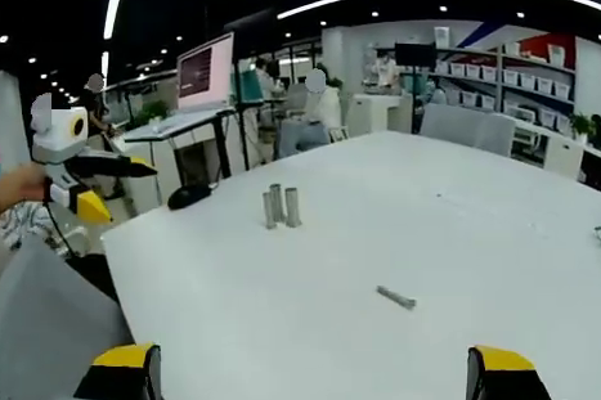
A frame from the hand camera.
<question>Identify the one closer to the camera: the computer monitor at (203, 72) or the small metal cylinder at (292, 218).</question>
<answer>the small metal cylinder</answer>
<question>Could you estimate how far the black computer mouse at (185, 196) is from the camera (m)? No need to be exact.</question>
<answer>0.57 m</answer>
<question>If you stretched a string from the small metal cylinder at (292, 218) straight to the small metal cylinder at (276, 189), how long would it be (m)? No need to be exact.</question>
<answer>0.06 m</answer>
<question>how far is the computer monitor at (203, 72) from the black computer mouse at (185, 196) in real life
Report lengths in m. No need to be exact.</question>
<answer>0.48 m</answer>
